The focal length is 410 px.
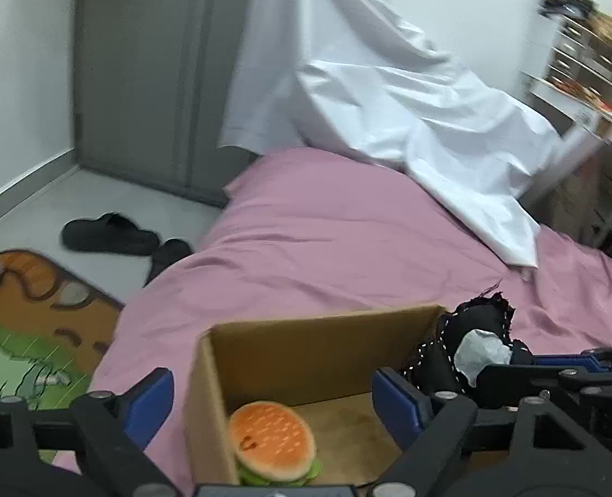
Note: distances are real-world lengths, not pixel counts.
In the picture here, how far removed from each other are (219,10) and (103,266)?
78.3cm

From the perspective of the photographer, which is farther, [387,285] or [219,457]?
[387,285]

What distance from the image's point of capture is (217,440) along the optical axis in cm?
16.0

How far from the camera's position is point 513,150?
27.76 inches

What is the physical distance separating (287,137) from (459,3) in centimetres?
62.8

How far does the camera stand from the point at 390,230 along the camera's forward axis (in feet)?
1.62

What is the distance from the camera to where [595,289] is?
0.49 m

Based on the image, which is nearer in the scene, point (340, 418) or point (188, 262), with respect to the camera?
point (340, 418)

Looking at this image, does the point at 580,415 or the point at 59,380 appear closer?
the point at 580,415

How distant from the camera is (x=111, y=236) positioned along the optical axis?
101.1cm

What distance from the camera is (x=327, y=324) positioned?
229 mm

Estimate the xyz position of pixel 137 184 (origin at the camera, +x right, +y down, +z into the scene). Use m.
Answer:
(-0.590, -0.234, 1.354)

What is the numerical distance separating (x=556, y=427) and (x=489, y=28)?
3.591 feet

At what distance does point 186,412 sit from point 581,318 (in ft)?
1.59

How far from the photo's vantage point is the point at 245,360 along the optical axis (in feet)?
0.74

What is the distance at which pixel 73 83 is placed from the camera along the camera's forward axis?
1.21 meters

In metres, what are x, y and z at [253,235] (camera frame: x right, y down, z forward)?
(-0.055, -0.014, 0.428)

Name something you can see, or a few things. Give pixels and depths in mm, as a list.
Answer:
- plush burger (274, 442): 217 mm
- rug (48, 306): 828 mm
- open cardboard box (323, 350): 241 mm
